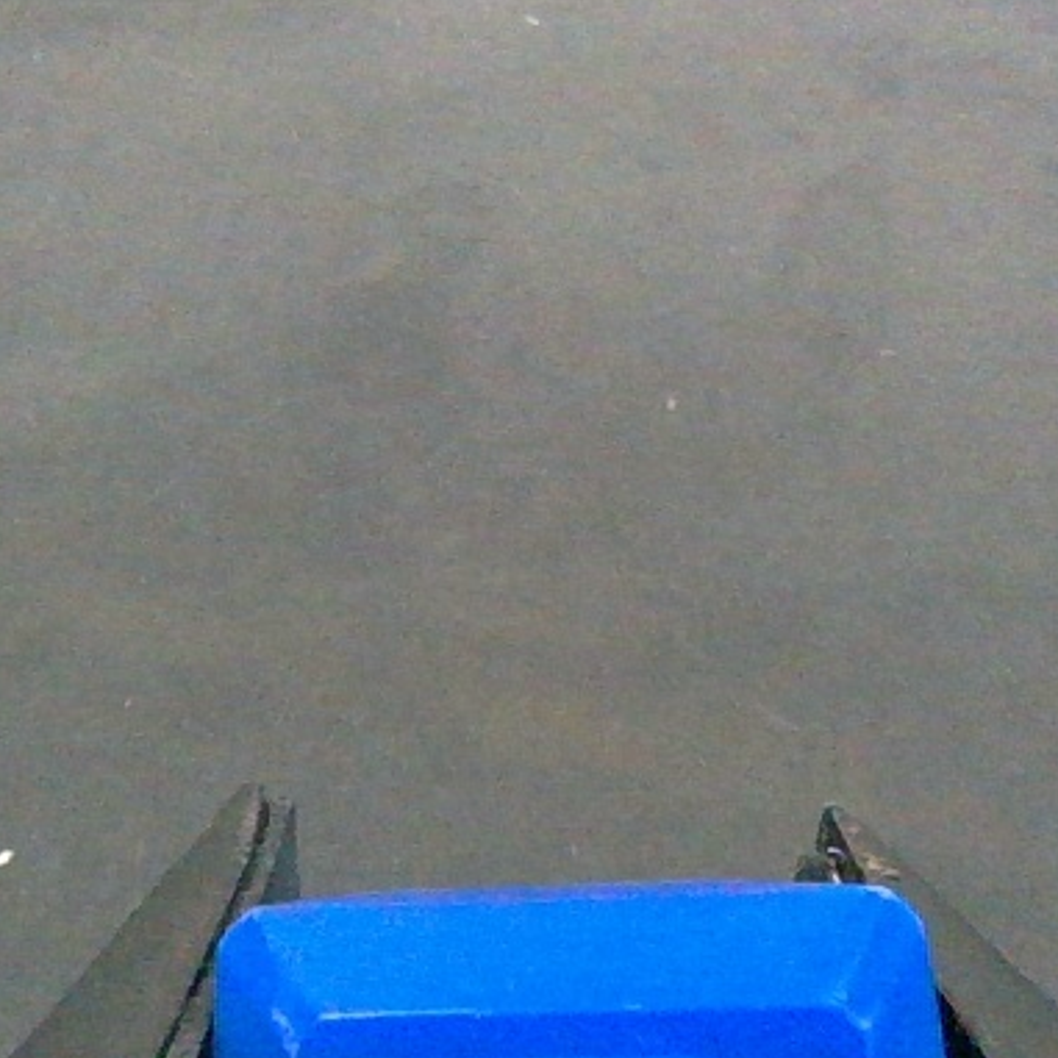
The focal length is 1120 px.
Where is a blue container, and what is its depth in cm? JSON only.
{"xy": [678, 1034], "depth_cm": 6.0}
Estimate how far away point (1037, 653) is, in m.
0.371
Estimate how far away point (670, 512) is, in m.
0.422
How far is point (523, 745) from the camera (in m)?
0.350
